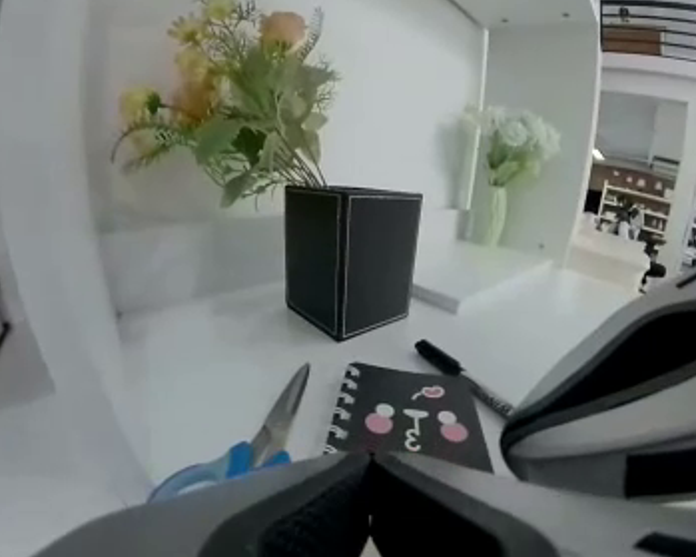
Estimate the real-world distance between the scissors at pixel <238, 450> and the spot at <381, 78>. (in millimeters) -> 506
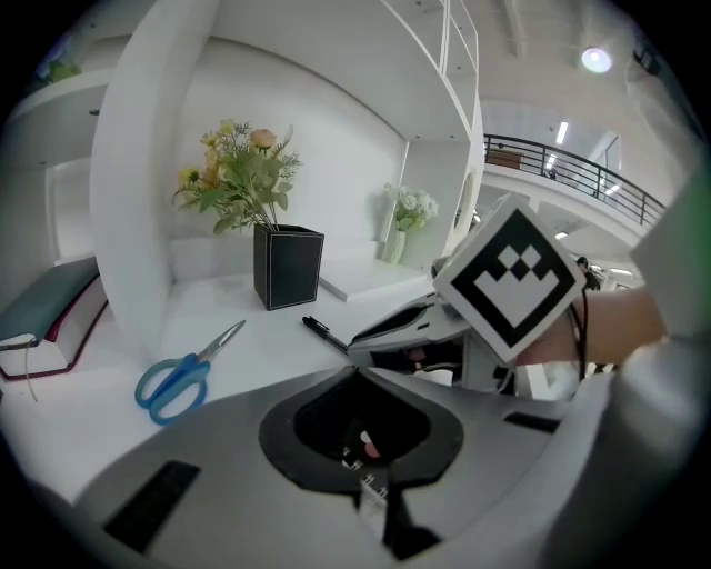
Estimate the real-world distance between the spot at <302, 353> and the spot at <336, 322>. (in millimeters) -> 80
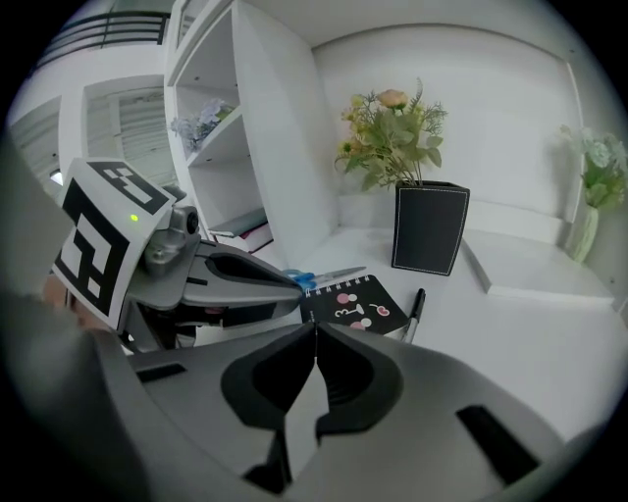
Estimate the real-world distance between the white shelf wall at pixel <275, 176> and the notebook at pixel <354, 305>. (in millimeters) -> 198
